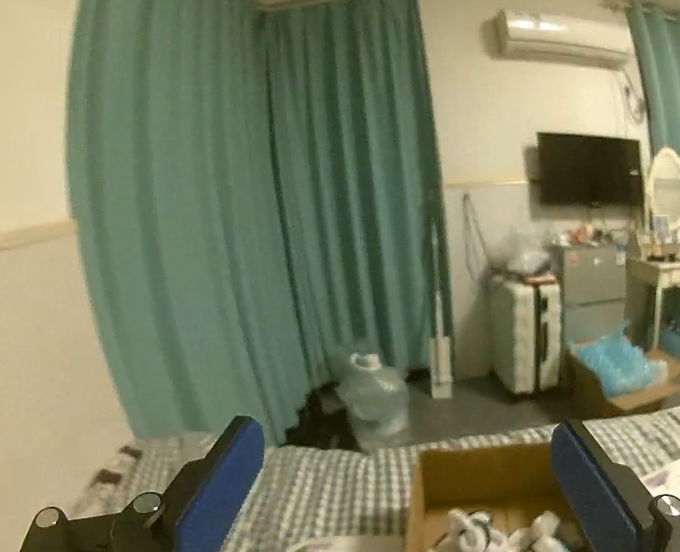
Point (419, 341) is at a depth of 2296 mm.
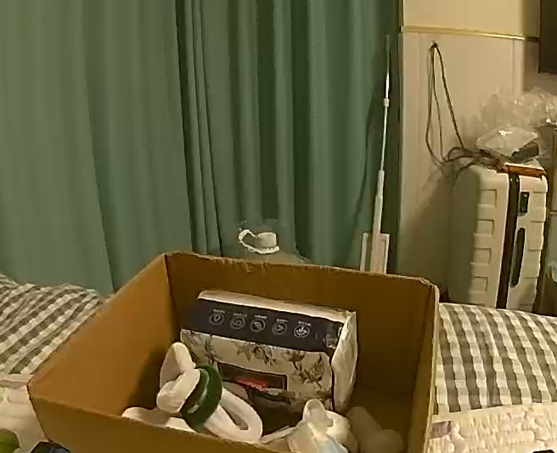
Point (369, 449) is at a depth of 326 mm.
